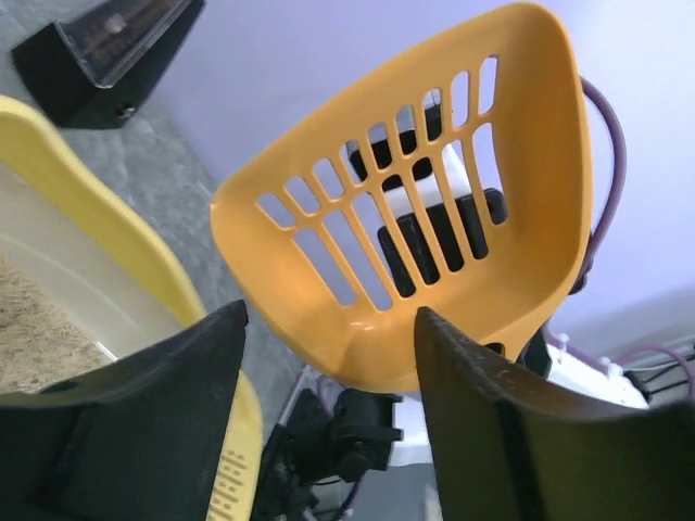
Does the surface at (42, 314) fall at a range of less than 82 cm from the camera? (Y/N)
Y

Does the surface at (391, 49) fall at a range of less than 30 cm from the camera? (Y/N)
N

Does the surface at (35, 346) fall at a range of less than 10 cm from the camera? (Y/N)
N

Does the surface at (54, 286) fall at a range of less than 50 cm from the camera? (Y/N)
Y

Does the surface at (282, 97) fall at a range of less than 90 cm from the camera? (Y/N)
Y

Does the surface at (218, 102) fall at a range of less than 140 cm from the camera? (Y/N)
Y

